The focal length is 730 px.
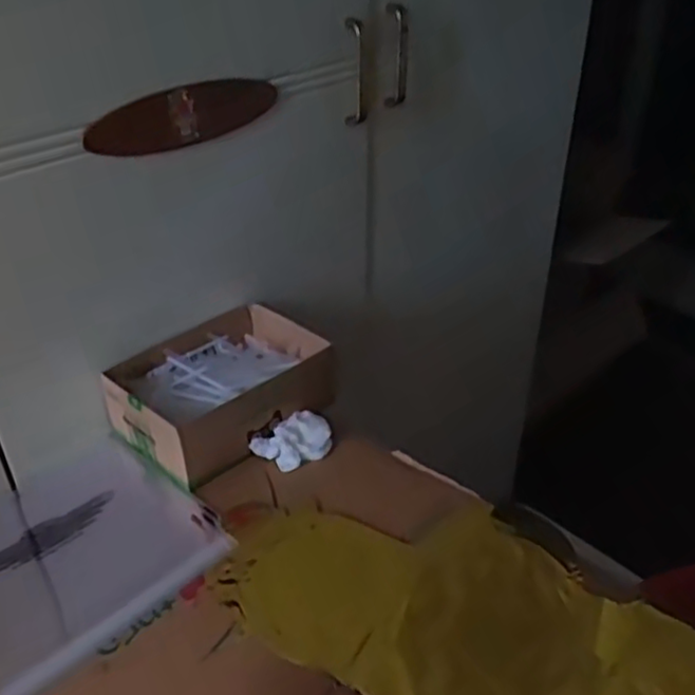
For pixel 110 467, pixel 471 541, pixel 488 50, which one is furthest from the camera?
pixel 488 50

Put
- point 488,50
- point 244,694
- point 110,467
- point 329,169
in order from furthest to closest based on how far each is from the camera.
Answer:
point 488,50
point 329,169
point 110,467
point 244,694

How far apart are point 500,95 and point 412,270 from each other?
398 mm

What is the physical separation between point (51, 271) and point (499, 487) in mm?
1106

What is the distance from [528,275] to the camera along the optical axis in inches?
54.86

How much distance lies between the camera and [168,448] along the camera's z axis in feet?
2.063

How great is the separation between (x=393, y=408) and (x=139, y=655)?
1.159 meters

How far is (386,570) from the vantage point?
1.836 ft

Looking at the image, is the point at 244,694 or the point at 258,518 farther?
the point at 258,518

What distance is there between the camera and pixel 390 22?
775mm

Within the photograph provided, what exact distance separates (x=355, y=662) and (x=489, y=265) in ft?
3.472

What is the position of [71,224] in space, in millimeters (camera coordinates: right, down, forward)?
(-266, -119, 704)

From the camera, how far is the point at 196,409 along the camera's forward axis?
25.92 inches

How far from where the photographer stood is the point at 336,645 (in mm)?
511

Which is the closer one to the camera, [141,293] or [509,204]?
[141,293]

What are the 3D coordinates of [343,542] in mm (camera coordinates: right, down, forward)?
(-3, 155, 583)

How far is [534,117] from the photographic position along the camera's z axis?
4.209 ft

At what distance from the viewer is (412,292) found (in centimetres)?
157.2

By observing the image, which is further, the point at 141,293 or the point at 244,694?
the point at 141,293

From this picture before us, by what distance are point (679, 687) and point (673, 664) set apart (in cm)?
1.5

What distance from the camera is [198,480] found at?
632mm

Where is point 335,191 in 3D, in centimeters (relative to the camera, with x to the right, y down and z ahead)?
(-1.4, -17.6, 82.5)

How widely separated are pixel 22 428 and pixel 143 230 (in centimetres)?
22.4
